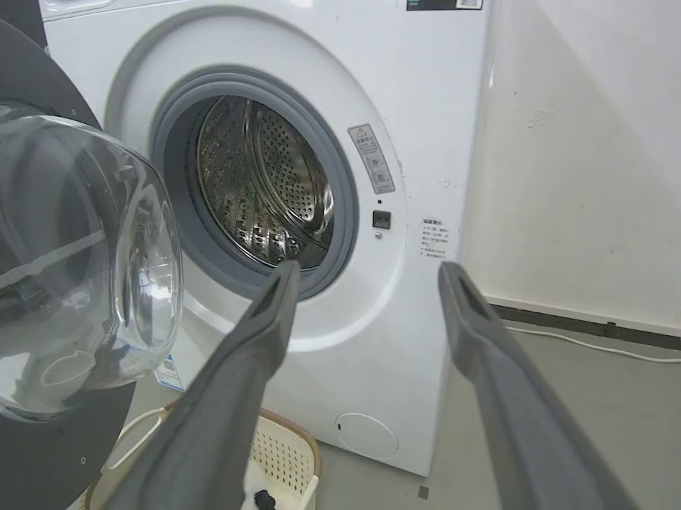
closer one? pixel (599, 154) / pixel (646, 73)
Pixel (646, 73) is closer.

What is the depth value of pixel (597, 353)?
852 mm from the camera.

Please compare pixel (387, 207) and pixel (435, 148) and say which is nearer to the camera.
The closer one is pixel (435, 148).

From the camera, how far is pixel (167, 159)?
Around 534 mm.

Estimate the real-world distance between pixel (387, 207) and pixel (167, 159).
350 mm or so.

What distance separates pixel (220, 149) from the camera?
Estimated at 629 mm.

